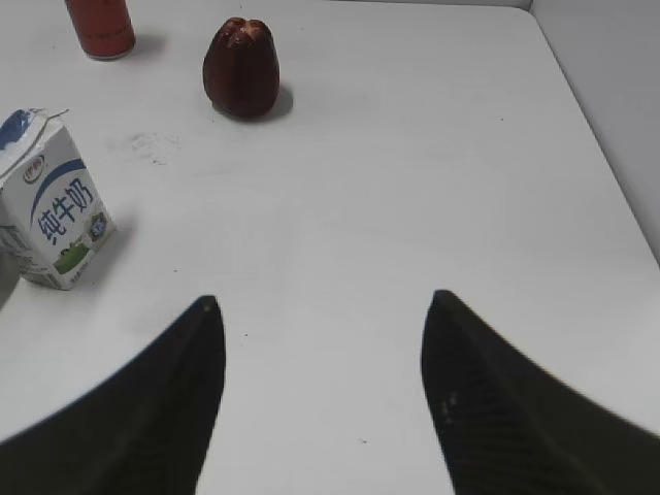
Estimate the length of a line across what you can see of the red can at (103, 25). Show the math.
True span ≈ 5.2 cm
Edge pixels: (76, 33), (130, 18)
Span in the image = √((130 - 76)² + (33 - 18)²) = 56 px
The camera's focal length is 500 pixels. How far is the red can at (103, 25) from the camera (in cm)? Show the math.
Distance = focal length × true span / span in the image = 500 × 5.2 / 56 = 46.4 cm
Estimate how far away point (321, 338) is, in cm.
31.0
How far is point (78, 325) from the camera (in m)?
0.322
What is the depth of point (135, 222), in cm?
37.1
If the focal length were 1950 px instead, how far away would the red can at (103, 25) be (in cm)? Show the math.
Distance = focal length × true span / span in the image = 1950 × 5.2 / 56 = 181.1 cm
